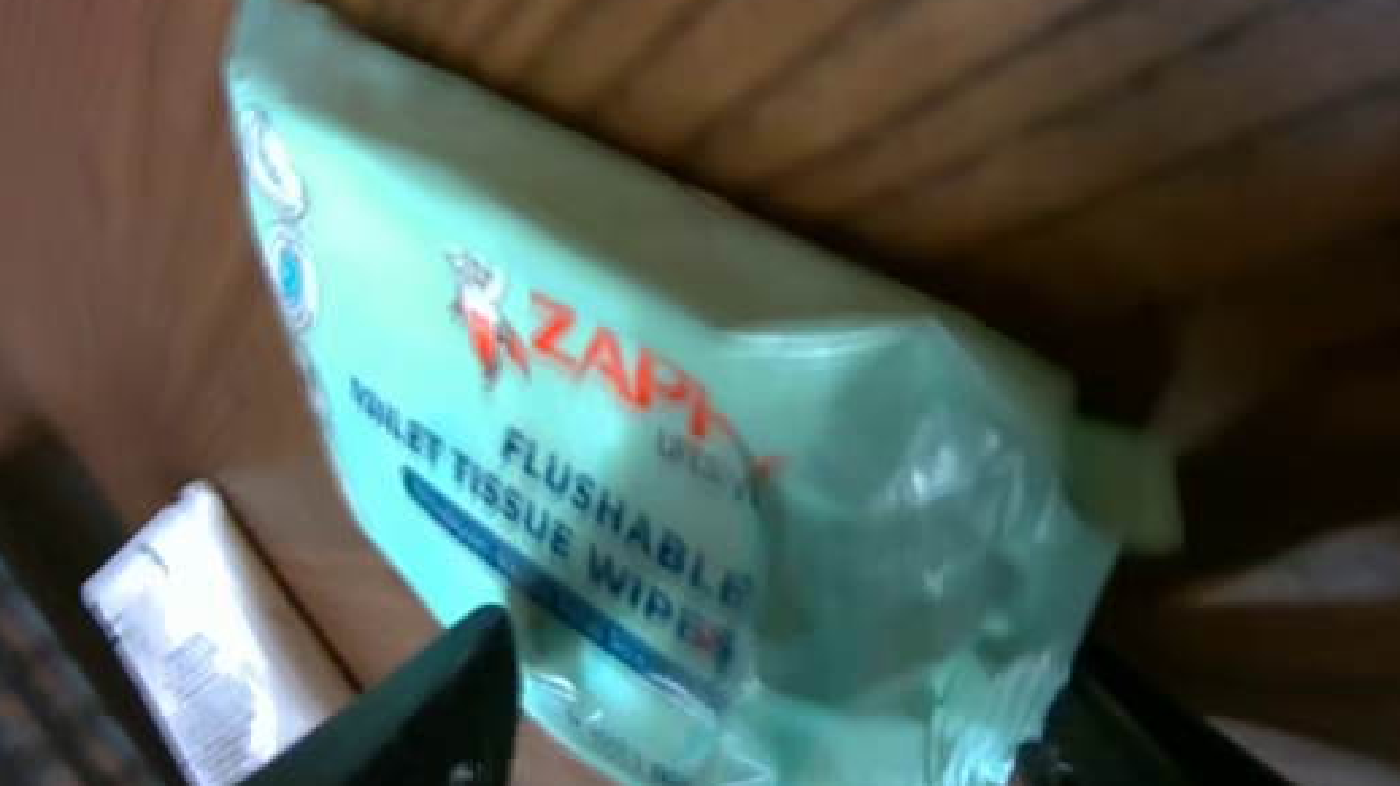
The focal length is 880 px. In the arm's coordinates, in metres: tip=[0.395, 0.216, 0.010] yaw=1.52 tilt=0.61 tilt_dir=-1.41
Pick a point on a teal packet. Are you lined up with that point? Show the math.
Teal packet: at (690, 447)
Going straight down, the gripper lands at: (760, 655)
Error right in the image ≈ -0.005 m
Error up in the image ≈ 0.028 m
Image right, in the arm's axes = (cos(yaw), sin(yaw)) = (cos(1.52), sin(1.52)) = (0.051, 0.999)
Image up, in the arm's axes = (-sin(yaw), cos(yaw)) = (-0.999, 0.051)
Move = error right × image right + error up × image up = -0.005 × (0.051, 0.999) + 0.028 × (-0.999, 0.051) = (-0.028, -0.004) m
New position = tip + move = (0.395, 0.216) + (-0.028, -0.004) = (0.367, 0.212) m
Length of the move = √((-0.028)² + (-0.004)²) = 0.028 m
Lined up (within 0.02 m)? 0.028 ≥ 0.02, so no
